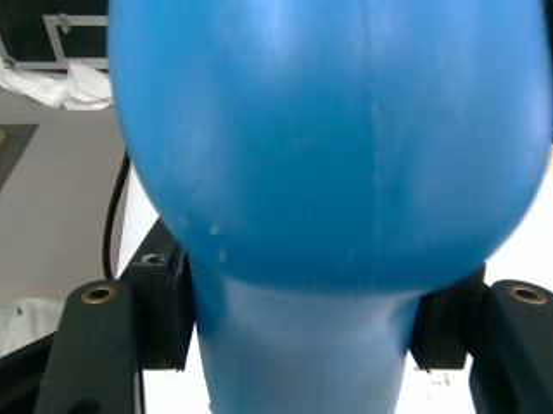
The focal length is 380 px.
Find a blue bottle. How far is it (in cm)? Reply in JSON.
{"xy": [336, 123], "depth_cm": 4.0}
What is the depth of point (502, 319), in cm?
6.3
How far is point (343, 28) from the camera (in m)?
0.038
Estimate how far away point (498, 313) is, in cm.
6.5
